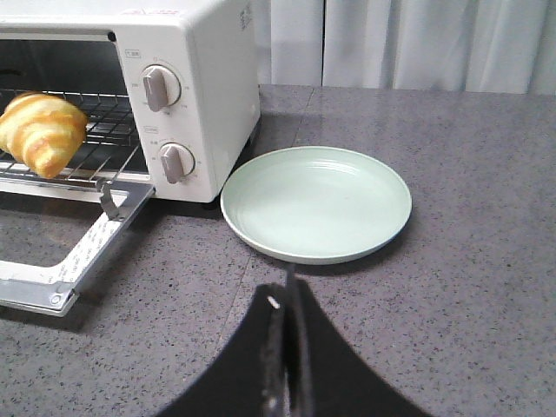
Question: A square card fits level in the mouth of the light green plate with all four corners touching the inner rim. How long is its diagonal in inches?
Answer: 7.4

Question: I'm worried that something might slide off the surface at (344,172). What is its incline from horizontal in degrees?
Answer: 23

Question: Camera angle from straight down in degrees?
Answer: 53

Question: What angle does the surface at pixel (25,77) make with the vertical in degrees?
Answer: 4

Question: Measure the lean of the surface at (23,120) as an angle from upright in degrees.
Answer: 61

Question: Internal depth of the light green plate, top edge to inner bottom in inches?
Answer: 0.9

